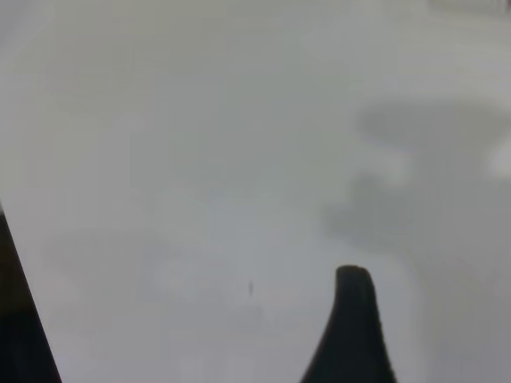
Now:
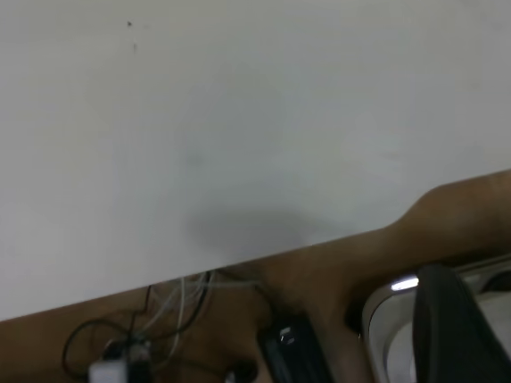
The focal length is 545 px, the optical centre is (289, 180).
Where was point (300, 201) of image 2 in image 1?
out of view
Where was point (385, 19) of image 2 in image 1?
out of view
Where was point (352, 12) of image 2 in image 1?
[503, 257]
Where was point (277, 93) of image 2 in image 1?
[420, 358]
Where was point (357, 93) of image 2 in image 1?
out of view
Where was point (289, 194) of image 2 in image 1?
out of view
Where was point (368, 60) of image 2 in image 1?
out of view
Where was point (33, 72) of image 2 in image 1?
[163, 341]
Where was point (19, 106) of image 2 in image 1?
[155, 375]
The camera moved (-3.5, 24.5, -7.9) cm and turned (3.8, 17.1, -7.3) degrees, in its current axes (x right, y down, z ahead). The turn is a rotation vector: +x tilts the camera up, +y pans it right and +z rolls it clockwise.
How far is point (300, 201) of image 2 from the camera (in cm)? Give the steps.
In image 1: out of view, so can't triangulate
Depth ≈ 49.2 cm
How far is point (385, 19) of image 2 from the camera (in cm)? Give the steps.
In image 1: out of view, so can't triangulate
Depth ≈ 49.3 cm
